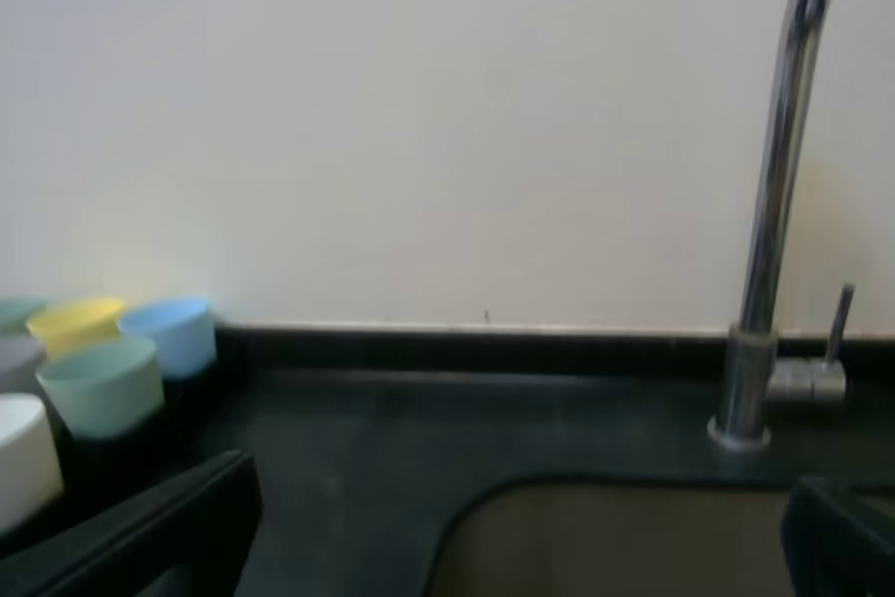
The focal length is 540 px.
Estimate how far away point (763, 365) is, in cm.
39.5
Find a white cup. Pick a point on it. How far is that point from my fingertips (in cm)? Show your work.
Where the fingertips would meet: pixel (522, 470), depth ≈ 9.9 cm
White cup: pixel (29, 480), depth ≈ 34.5 cm
Ahead = object depth - fingertip depth = 34.5 - 9.9 = 24.6 cm
Right of the fingertips ≈ -31.5 cm
Down from the fingertips ≈ 8.2 cm
Distance = √(ahead² + right² + down²) = √(24.6² + (-31.5)² + 8.2²) = 40.8 cm
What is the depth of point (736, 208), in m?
0.459
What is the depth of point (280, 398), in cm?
51.4
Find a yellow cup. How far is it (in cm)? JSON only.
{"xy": [68, 325], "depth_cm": 50.8}
